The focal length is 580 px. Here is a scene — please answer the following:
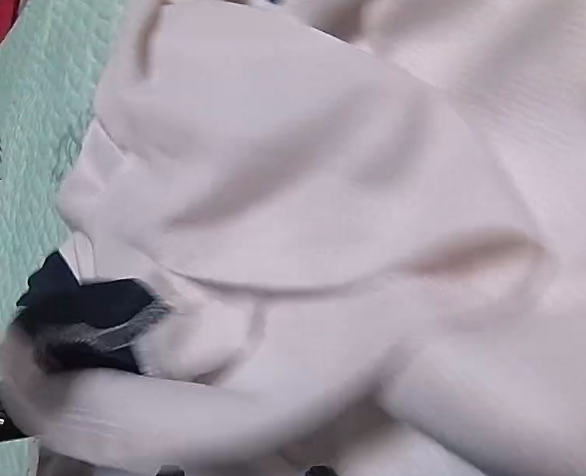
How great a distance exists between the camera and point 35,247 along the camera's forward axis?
0.437 m

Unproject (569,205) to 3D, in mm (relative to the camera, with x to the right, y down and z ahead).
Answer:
(61, -9, 120)

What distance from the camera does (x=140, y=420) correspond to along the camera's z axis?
0.468 feet

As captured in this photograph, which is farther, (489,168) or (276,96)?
(276,96)

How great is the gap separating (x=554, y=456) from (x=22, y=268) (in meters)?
0.454

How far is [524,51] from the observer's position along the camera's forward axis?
0.138 metres

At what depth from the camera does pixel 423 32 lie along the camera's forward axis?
16.3 centimetres

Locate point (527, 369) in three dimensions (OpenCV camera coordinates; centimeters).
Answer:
(4.9, 2.5, 11.1)

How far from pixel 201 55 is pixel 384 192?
3.43 inches

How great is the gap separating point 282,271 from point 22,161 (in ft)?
1.563

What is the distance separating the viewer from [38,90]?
1.824 feet

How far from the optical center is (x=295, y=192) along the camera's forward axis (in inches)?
5.94

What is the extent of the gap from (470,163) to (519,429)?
0.210ft

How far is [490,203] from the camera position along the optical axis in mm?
131

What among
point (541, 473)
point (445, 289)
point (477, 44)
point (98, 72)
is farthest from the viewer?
point (98, 72)

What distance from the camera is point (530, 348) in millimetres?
114

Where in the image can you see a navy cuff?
(85, 320)

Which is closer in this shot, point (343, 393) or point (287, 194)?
point (343, 393)
